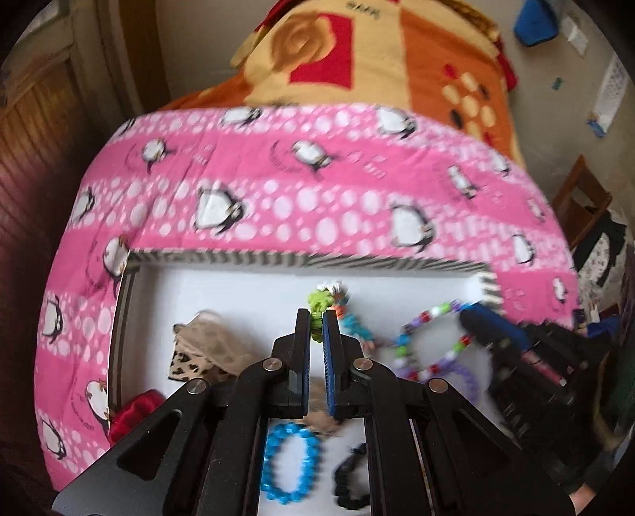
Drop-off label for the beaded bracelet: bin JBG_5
The white striped-rim tray at (206, 258) to the surface at (295, 299), how far?
0.077 m
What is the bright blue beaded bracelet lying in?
The white box with striped sides
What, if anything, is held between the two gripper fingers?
Nothing that can be seen
Which of the pink penguin blanket at (318, 191) or the white striped-rim tray at (206, 258) is the shorter distance from the camera?
the white striped-rim tray
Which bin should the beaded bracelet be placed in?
The beaded bracelet should go in bin JBG_5.
Looking at this photo, is the surface at (349, 163) or the surface at (295, 299) farther from where the picture was taken?
the surface at (349, 163)
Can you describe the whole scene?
A shallow white box with striped sides sits on a pink cloth printed with penguins, and it holds beaded bracelets and fabric hair ties. A black gripper reaches in from the bottom of the view. An orange and yellow patterned cloth lies behind, with a wooden door to the left.
In this picture, how far from the camera is the surface at (445, 307)?
0.164 m
